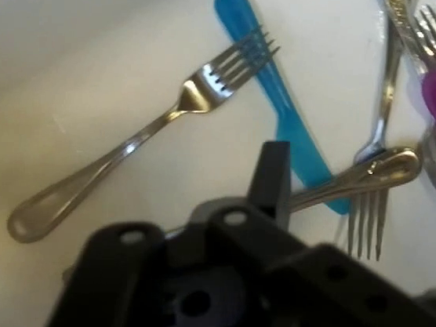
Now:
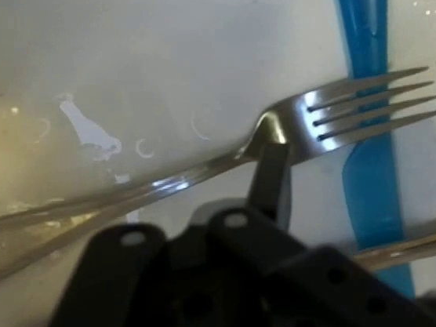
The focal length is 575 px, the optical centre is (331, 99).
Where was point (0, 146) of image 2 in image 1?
[49, 146]
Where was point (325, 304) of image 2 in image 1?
on the gripper
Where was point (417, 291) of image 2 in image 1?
[318, 222]
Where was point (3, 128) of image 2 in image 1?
[51, 135]
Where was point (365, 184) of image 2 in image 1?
hidden
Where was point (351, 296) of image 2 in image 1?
on the gripper
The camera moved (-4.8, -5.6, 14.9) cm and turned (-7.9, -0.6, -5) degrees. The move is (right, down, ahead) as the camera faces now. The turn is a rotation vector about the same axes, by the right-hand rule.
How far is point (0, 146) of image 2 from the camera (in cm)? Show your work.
Same point in image 1: (49, 146)
Lens distortion: small
With the camera's turn undone = (49, 146) rotated by (7.9, 0.6, 5) degrees = (57, 42)
Shift in y = 42 − 146 = -104 px
Pixels from centre = 42 − 99 = -57 px
Depth = (focal length × move down − pixels from centre × move ahead) / shift = (575 × (-5.6) − (-57) × 14.9) / (-104) = (-3220 − (-849.3)) / (-104) = -2370.7 / (-104) = 22.8 cm
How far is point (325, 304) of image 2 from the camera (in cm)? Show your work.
Same point in image 1: it moves with the camera, so can't triangulate
Depth ≈ 8.5 cm
